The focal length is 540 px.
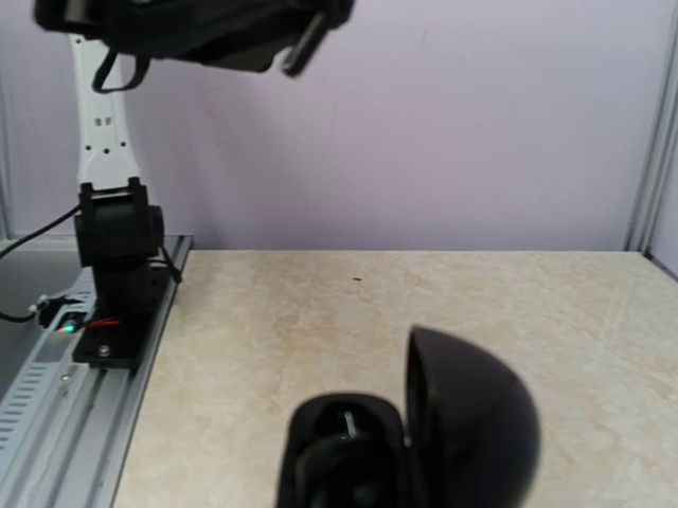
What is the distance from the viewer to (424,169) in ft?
2.57

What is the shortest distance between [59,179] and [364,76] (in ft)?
1.51

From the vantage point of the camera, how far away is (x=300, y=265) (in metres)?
0.72

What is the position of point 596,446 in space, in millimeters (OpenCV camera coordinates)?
(229, 167, 427)

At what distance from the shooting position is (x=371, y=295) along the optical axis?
0.65 meters

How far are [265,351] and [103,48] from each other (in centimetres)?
33.9

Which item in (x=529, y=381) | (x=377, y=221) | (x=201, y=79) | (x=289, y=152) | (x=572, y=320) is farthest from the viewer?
(x=377, y=221)

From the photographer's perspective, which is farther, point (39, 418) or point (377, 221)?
point (377, 221)

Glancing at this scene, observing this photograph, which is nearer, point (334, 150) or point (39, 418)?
point (39, 418)

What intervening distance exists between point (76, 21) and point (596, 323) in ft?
2.04

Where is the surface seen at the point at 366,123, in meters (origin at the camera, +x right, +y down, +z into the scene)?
(0.045, -0.184, 0.745)

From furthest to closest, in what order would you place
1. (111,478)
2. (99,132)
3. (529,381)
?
(529,381) > (99,132) > (111,478)

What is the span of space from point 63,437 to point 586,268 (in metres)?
0.70

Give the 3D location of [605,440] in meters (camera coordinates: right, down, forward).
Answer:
(0.240, 0.165, 0.433)

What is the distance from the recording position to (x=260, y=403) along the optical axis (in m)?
0.47

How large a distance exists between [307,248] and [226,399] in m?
0.38

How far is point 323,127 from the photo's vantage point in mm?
742

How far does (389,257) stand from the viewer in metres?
0.75

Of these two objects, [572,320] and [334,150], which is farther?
[334,150]

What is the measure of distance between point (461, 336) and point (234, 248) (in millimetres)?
380

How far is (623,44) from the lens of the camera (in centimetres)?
72.7

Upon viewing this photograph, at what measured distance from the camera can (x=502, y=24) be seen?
27.59 inches

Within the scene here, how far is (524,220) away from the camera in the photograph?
837 mm
